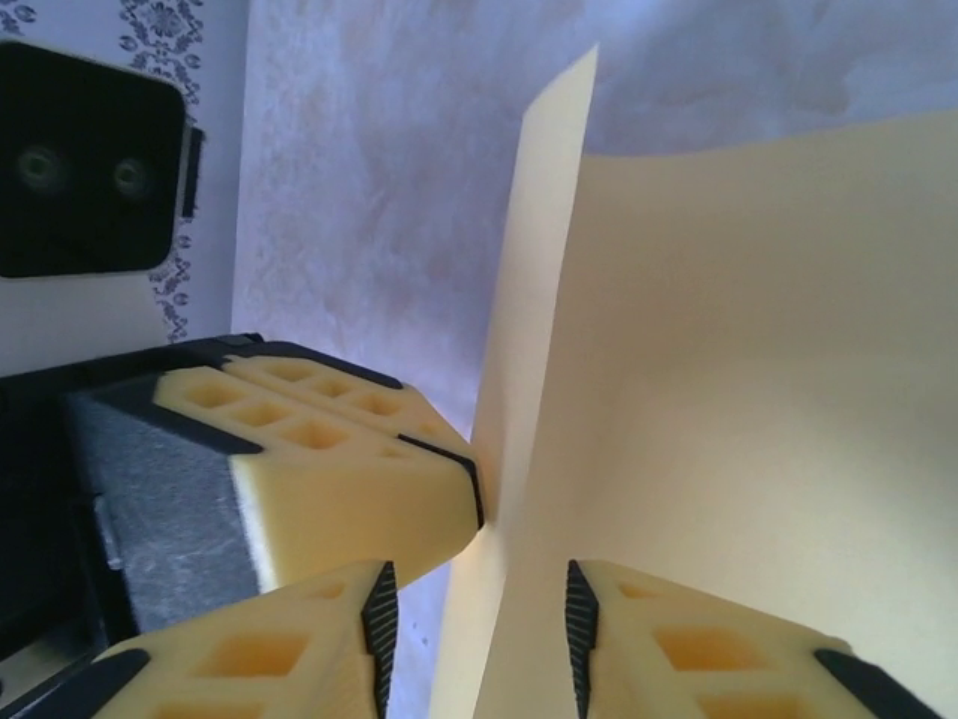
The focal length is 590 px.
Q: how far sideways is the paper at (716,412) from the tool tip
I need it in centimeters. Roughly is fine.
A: Approximately 6 cm right.
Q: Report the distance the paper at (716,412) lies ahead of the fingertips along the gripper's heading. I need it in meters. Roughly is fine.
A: I'd say 0.05 m.
